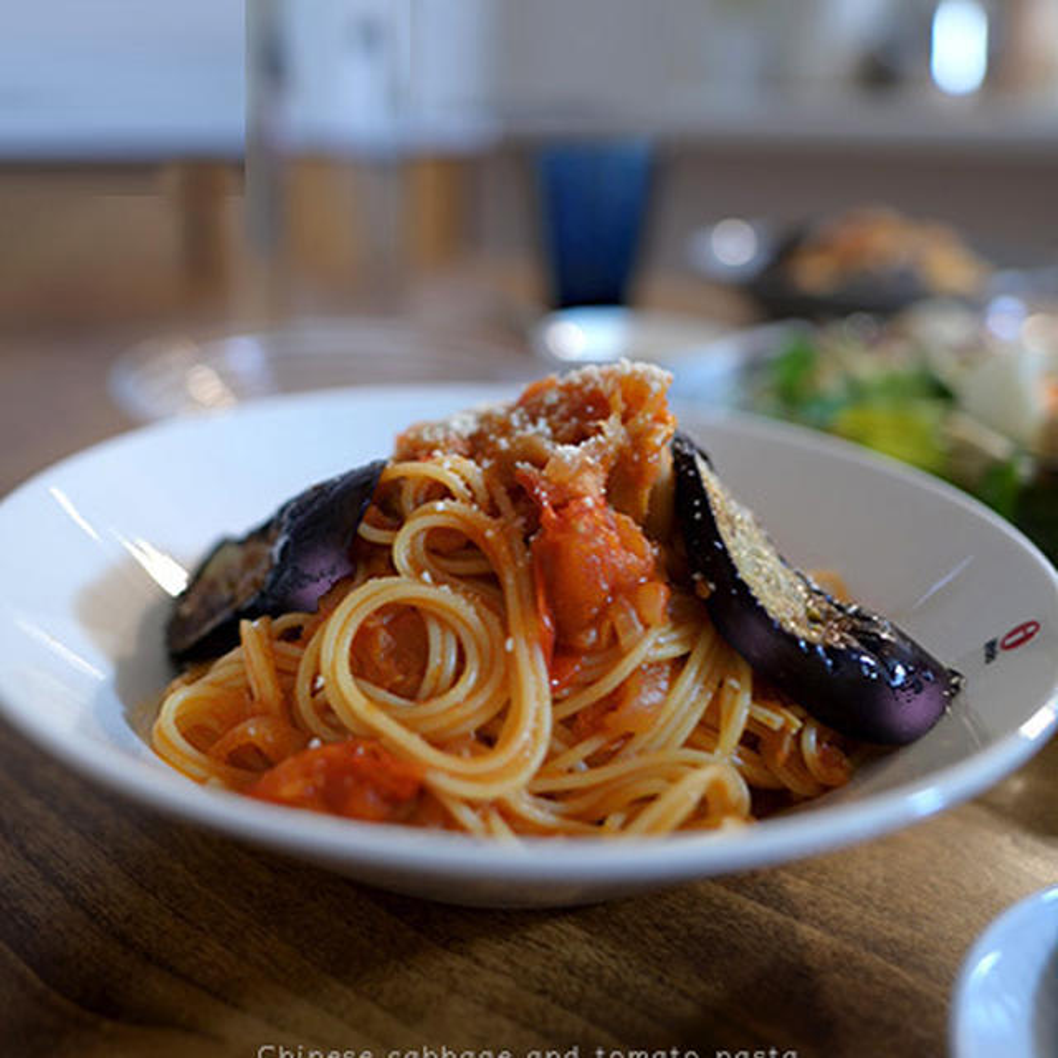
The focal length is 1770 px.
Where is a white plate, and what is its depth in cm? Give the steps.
Pixel: (620, 336)
Edge pixels: (529, 336), (729, 329)
Span in the image = √((729 − 529)² + (336 − 329)²) = 200 px
Real span ≈ 8.6 cm
Distance = focal length × real span ÷ span in the image = 1770 × 8.6 ÷ 200 = 76.1 cm
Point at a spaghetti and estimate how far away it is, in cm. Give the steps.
Pixel: (509, 647)
Edge pixels: (167, 691), (708, 622)
Span in the image = √((708 − 167)² + (691 − 622)²) = 545 px
Real span ≈ 11.0 cm
Distance = focal length × real span ÷ span in the image = 1770 × 11.0 ÷ 545 = 35.7 cm
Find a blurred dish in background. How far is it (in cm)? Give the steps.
Pixel: (298, 364)
Edge pixels: (109, 377), (526, 357)
Span in the image = √((526 − 109)² + (377 − 357)²) = 417 px
Real span ≈ 15.8 cm
Distance = focal length × real span ÷ span in the image = 1770 × 15.8 ÷ 417 = 67.1 cm
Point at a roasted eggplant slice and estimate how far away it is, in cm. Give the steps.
Pixel: (802, 622)
Edge pixels: (673, 463), (921, 734)
Span in the image = √((921 − 673)² + (734 − 463)²) = 367 px
Real span ≈ 7.1 cm
Distance = focal length × real span ÷ span in the image = 1770 × 7.1 ÷ 367 = 34.2 cm
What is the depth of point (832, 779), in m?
0.347
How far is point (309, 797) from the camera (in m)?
0.319
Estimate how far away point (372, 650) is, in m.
0.365
